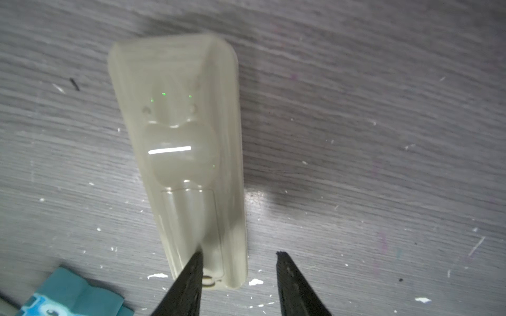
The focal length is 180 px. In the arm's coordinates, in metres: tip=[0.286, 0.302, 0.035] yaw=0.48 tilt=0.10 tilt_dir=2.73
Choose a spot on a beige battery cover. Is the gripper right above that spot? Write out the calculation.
Beige battery cover: at (174, 76)
Spot straight below the gripper: (239, 254)
Error right in the picture ≈ -0.023 m
Error up in the picture ≈ 0.084 m
Picture right, in the arm's axes = (cos(yaw), sin(yaw)) = (cos(0.48), sin(0.48)) = (0.887, 0.462)
Picture up, in the arm's axes = (-sin(yaw), cos(yaw)) = (-0.462, 0.887)
Move = error right × picture right + error up × picture up = -0.023 × (0.887, 0.462) + 0.084 × (-0.462, 0.887) = (-0.059, 0.064) m
New position = tip + move = (0.286, 0.302) + (-0.059, 0.064) = (0.227, 0.366) m
Distance to move = √((-0.059)² + 0.064²) = 0.087 m
Lined up (within 0.02 m)? 0.087 ≥ 0.02, so no
